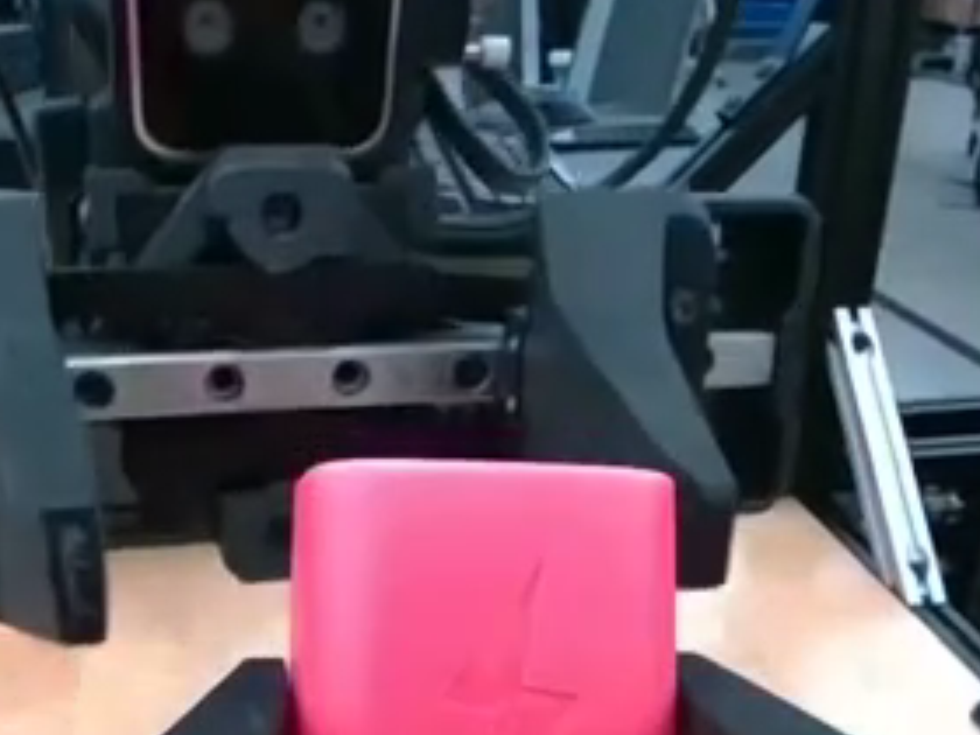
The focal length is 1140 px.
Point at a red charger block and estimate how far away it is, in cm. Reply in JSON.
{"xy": [481, 572], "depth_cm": 9.5}
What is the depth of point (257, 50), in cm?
18.2
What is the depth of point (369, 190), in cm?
18.6
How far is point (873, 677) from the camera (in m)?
0.463
